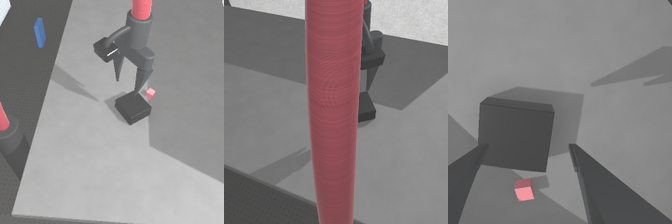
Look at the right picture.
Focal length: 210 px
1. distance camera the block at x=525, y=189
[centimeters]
28 cm
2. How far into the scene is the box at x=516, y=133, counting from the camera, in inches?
9 in
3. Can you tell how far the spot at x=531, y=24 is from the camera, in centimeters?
24 cm
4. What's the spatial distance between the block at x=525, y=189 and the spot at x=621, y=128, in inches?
6 in
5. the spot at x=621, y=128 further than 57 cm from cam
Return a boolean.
False
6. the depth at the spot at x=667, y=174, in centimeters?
33 cm
